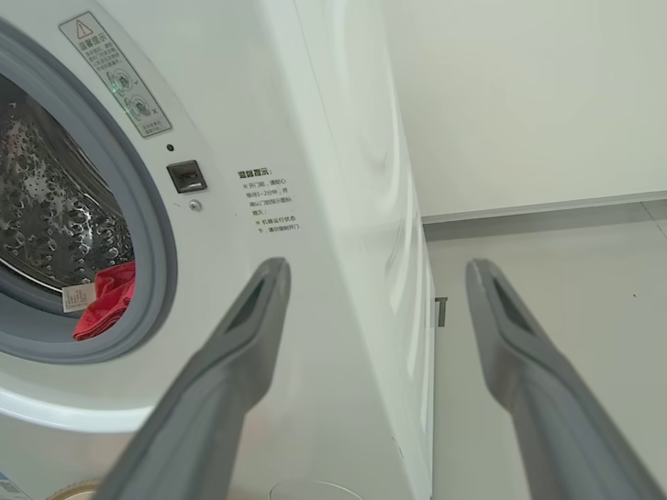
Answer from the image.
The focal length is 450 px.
**Question:** Farther one, point <386, 298> or point <49, 479>?
**Answer:** point <49, 479>

**Question:** Do you think point <451, 166> or point <551, 303> is closer to the camera?
**Answer:** point <551, 303>

**Question:** Please tell me the depth of point <517, 150> as seen from the camera.
**Answer:** 78.9cm

**Question:** Point <551, 303> and point <163, 289>: distance?
**Answer:** 60.9cm

**Question:** What distance separates point <483, 136> from the camera?
**Answer:** 78.7cm

**Question:** How far is point <163, 289> from where the picture was taken?
**Answer:** 34.4cm

**Question:** Next, the distance between point <451, 166> and point <517, 150>.
**Answer:** 11.9cm

